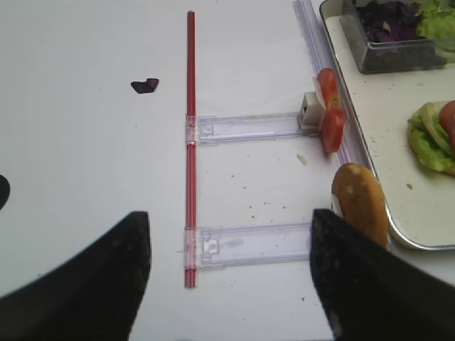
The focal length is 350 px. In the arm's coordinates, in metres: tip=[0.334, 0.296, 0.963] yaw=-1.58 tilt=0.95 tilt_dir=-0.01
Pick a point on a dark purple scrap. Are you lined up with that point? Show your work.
Dark purple scrap: at (146, 85)
Spot straight below the gripper: (228, 320)
Error right in the image ~ -0.103 m
Error up in the image ~ 0.279 m
Image right, in the arm's axes = (cos(yaw), sin(yaw)) = (cos(-1.58), sin(-1.58)) = (-0.009, -1.000)
Image up, in the arm's axes = (-sin(yaw), cos(yaw)) = (1.000, -0.009)
Move = error right * image right + error up * image up = -0.103 * (-0.009, -1.000) + 0.279 * (1.000, -0.009) = (0.280, 0.100) m
New position = tip + move = (0.334, 0.296) + (0.280, 0.100) = (0.614, 0.396) m
Length of the move = sqrt(0.280**2 + 0.100**2) = 0.297 m
Lined up (within 0.02 m)? 0.297 >= 0.02, so no
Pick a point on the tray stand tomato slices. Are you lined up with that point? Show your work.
Tray stand tomato slices: at (330, 109)
Spot straight below the gripper: (228, 320)
Error right in the image ~ 0.106 m
Error up in the image ~ 0.185 m
Image right, in the arm's axes = (cos(yaw), sin(yaw)) = (cos(-1.58), sin(-1.58)) = (-0.009, -1.000)
Image up, in the arm's axes = (-sin(yaw), cos(yaw)) = (1.000, -0.009)
Move = error right * image right + error up * image up = 0.106 * (-0.009, -1.000) + 0.185 * (1.000, -0.009) = (0.184, -0.108) m
New position = tip + move = (0.334, 0.296) + (0.184, -0.108) = (0.518, 0.188) m
Length of the move = sqrt(0.184**2 + (-0.108)**2) = 0.213 m
Lined up (within 0.02 m)? 0.213 >= 0.02, so no
